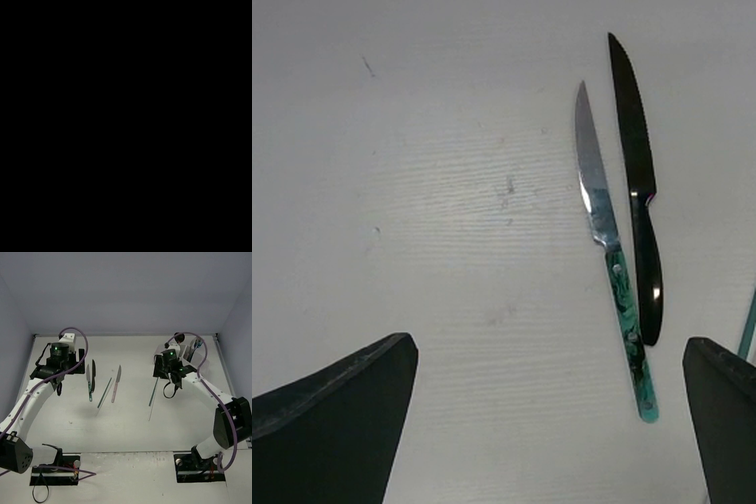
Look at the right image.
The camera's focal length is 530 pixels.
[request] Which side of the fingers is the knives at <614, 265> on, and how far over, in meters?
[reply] 0.035 to the right
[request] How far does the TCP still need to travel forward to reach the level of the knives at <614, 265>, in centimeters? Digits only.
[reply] 15.0
